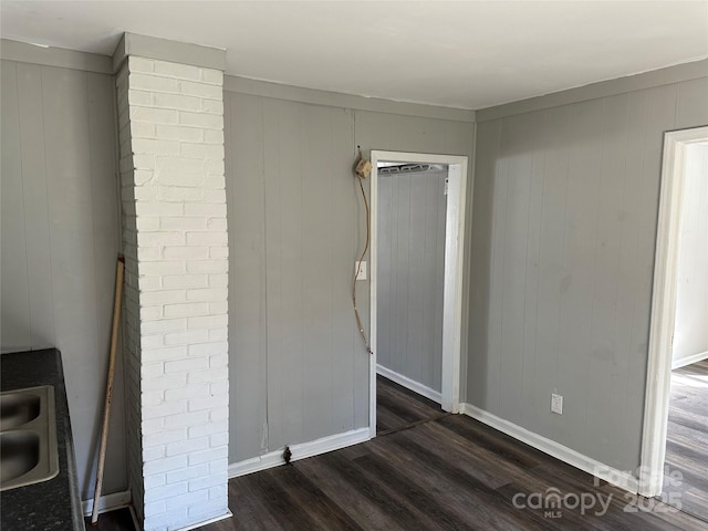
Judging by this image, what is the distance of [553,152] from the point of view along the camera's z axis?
3090 millimetres

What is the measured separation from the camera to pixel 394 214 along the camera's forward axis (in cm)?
441

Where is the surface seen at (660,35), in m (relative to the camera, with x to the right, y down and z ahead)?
(1.26, -0.94, 2.09)

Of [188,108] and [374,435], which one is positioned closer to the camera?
[188,108]

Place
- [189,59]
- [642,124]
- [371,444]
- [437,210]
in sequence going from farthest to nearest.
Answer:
[437,210], [371,444], [642,124], [189,59]

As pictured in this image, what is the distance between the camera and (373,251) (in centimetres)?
330

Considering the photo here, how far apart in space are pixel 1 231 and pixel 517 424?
3.16m

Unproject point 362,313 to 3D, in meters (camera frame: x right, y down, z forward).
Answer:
(0.05, 0.31, 3.32)

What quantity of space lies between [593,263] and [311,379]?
1.80 meters

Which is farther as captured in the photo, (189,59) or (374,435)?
(374,435)

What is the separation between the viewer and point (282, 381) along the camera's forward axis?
304 cm

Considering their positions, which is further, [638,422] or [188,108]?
[638,422]

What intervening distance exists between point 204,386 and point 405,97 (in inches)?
82.3

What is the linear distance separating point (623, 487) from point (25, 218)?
334cm

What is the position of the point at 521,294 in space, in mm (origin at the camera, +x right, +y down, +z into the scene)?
(1100, 192, 3334)

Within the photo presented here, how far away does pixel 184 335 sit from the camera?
232cm

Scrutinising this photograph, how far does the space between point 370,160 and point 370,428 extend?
5.82 ft

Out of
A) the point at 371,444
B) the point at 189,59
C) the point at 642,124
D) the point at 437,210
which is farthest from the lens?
the point at 437,210

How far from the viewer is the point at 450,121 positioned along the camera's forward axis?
351cm

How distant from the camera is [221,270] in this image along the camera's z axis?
238cm

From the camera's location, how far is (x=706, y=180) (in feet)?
16.0

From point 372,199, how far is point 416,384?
1.80 meters

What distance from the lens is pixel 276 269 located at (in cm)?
294
